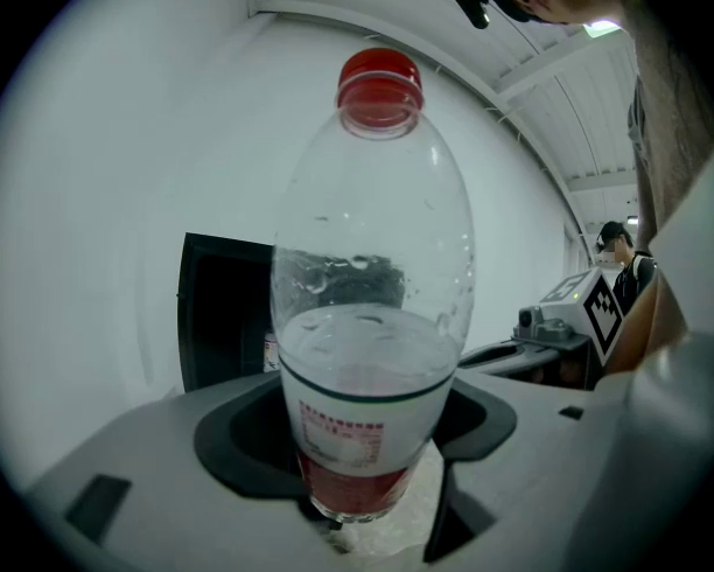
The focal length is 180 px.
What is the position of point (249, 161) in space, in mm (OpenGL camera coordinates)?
(-446, 510, -573)

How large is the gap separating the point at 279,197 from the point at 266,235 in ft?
0.542

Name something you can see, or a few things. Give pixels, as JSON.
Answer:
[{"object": "clear bottle", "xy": [368, 292]}]

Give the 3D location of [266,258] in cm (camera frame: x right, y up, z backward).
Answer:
(-16.4, 5.0, -29.9)

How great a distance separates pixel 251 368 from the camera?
546 mm

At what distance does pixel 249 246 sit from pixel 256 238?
410 millimetres

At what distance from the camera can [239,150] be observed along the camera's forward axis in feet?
1.795

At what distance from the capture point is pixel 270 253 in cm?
30.1

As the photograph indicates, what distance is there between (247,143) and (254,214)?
1.093 ft

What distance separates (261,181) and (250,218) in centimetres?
16.5

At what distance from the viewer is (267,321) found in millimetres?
561

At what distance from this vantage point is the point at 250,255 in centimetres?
28.9

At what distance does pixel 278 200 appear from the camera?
64.8 centimetres

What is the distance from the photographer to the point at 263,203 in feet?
2.043

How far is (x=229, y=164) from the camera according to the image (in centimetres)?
53.8
